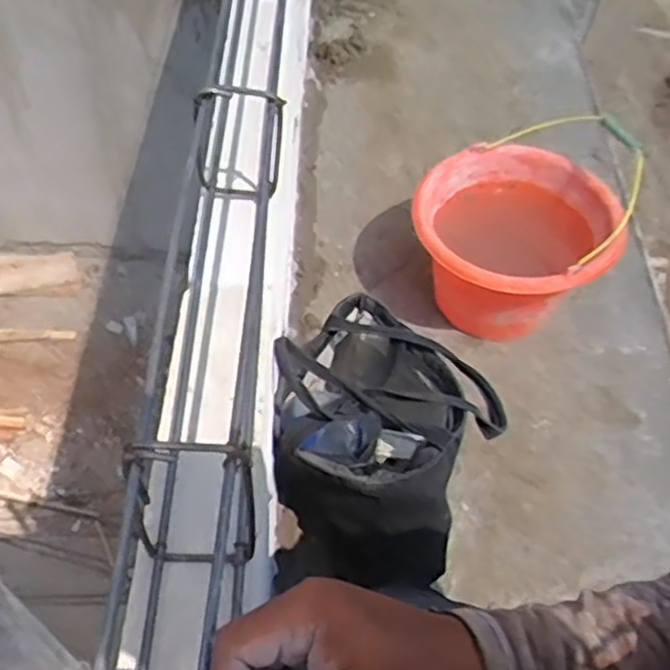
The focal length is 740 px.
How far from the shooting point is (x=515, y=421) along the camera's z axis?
1045 millimetres

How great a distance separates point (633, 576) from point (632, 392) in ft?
0.885

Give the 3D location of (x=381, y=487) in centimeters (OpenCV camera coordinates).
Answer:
(4.3, 13.9, 67.3)

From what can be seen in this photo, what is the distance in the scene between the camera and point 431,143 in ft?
4.552

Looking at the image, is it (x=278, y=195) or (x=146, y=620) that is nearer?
(x=146, y=620)

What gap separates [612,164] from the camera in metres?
1.384

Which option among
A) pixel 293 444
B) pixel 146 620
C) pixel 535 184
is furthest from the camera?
pixel 535 184

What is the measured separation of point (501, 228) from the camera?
1171 millimetres

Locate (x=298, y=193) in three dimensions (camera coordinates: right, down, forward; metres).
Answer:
(-0.060, -0.233, 1.217)

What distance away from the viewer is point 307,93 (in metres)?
1.380

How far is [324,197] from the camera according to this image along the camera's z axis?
1303 millimetres

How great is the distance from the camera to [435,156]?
4.519 feet

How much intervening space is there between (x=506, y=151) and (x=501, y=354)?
0.303 m

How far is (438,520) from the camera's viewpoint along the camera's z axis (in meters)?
0.714

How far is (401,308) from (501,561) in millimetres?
432

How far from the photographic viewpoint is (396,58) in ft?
4.950

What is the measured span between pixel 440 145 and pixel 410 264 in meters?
0.302

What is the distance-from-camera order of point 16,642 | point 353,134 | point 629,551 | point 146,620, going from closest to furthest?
point 16,642
point 146,620
point 629,551
point 353,134

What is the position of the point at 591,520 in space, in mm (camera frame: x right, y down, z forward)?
(337, 244, 976)

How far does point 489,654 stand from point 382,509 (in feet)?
1.265

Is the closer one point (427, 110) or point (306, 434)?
point (306, 434)

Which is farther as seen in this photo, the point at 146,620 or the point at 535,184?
the point at 535,184

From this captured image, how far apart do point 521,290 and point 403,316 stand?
0.871ft
